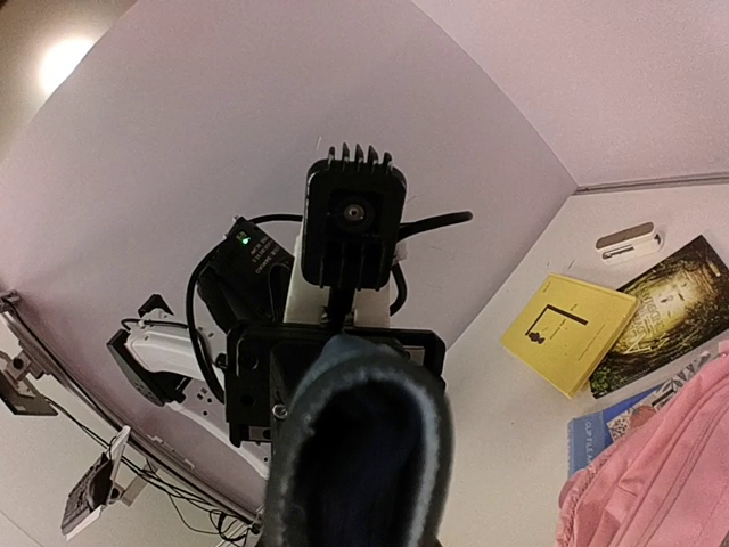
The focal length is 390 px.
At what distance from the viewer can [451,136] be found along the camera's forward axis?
0.736 m

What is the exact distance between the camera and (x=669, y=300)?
36.8cm

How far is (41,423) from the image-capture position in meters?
0.741

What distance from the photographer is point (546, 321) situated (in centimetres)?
53.1

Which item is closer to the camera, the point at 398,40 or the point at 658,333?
the point at 658,333

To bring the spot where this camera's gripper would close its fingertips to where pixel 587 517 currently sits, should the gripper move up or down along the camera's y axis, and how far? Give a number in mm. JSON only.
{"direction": "down", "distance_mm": 138}

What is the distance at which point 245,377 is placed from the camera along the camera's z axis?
160 mm

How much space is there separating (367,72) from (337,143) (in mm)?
158

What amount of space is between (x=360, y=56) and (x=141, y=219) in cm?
51.7

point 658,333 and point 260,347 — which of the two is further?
point 658,333

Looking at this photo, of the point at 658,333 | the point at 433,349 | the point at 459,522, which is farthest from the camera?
the point at 459,522

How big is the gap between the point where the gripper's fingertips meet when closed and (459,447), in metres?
0.490

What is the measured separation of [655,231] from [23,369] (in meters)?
1.146

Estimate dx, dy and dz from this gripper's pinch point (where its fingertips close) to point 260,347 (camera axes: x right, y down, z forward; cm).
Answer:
(-4.2, -2.1, 6.2)

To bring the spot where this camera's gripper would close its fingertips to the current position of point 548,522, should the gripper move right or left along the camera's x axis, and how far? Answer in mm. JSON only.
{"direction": "right", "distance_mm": 196}

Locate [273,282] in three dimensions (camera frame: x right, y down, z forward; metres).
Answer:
(-0.051, 0.005, 0.238)

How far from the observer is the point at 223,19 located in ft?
2.050

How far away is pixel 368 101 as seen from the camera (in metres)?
0.698

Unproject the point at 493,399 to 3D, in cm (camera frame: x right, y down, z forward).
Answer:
(20.4, 18.6, 53.9)

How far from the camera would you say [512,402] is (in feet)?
1.648

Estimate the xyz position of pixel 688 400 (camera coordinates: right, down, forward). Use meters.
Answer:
(0.254, 0.097, 0.215)

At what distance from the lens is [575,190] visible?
801 mm

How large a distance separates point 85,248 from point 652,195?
3.367ft

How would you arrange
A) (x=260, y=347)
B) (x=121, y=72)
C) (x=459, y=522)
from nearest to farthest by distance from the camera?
(x=260, y=347), (x=459, y=522), (x=121, y=72)

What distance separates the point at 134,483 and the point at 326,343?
0.835 m

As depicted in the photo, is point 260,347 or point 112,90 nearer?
point 260,347

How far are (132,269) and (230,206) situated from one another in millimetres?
222
